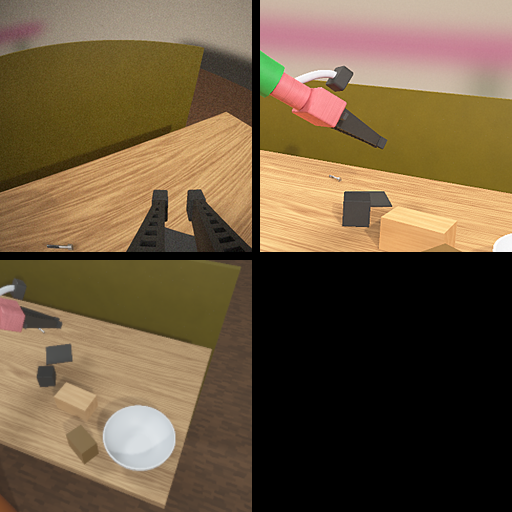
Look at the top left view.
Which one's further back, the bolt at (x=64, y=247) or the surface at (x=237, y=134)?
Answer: The more distant is the surface at (x=237, y=134).
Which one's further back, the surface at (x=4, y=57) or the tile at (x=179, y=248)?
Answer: The more distant is the surface at (x=4, y=57).
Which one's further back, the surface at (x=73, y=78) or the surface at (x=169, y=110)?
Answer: The more distant is the surface at (x=169, y=110).
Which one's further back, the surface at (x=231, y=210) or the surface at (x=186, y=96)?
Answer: The more distant is the surface at (x=186, y=96).
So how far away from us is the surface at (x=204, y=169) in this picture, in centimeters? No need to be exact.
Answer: Close to 26 centimetres.
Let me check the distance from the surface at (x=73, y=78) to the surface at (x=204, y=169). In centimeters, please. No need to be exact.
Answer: About 33 centimetres apart.
